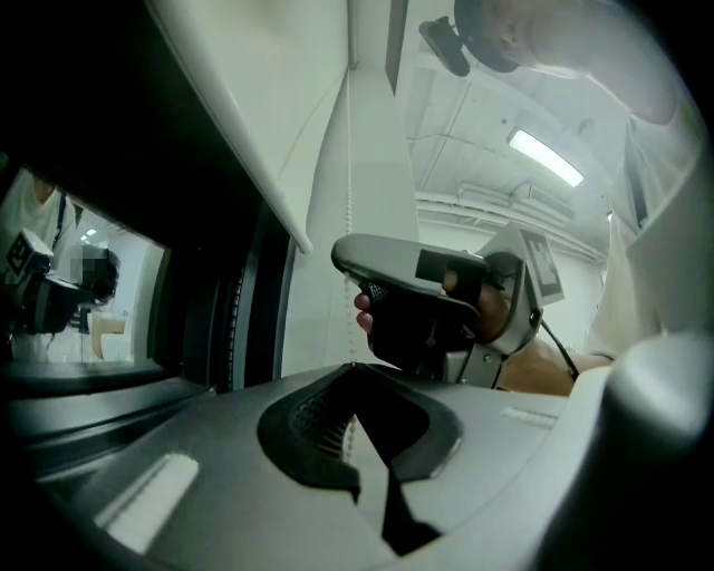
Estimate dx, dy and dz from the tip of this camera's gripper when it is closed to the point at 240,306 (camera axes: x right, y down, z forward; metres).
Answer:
(-0.161, -0.023, 0.087)

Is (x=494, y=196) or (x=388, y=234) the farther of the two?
(x=494, y=196)

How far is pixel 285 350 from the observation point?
256mm

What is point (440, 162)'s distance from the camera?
1.52 m

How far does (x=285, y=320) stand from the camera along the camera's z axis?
26.1cm

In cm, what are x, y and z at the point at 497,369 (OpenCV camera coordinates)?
(9.5, 5.8, 8.6)

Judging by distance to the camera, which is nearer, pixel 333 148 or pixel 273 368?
pixel 273 368

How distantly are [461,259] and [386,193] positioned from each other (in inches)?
11.29

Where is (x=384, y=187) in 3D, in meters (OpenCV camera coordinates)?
(0.060, -0.203, 0.326)

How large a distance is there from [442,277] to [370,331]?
6.9cm

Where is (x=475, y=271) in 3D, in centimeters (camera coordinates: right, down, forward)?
(7.7, -0.8, 9.5)

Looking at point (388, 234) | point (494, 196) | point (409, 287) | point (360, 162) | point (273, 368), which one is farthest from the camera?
point (494, 196)

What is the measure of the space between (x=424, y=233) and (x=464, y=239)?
2.054 ft

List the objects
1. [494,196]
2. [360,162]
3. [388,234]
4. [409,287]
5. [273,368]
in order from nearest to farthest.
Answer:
[409,287], [273,368], [388,234], [360,162], [494,196]

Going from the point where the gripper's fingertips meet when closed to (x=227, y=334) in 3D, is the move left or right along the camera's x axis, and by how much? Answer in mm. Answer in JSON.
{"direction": "left", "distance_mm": 176}

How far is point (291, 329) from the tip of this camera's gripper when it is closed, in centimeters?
19.3

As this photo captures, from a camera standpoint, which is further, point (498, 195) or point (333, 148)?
point (498, 195)

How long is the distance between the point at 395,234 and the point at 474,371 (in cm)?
25.7

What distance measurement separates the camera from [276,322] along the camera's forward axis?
23.2 centimetres

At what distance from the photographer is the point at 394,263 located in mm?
99

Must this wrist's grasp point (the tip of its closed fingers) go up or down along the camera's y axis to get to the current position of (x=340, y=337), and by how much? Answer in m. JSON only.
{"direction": "down", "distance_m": 0.033}

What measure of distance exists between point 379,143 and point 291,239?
0.35 meters

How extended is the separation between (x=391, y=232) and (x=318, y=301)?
7.09 inches

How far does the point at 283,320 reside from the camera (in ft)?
0.84

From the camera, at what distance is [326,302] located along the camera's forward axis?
0.27m

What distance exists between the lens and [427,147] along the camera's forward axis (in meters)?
1.38

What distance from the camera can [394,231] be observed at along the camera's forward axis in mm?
301
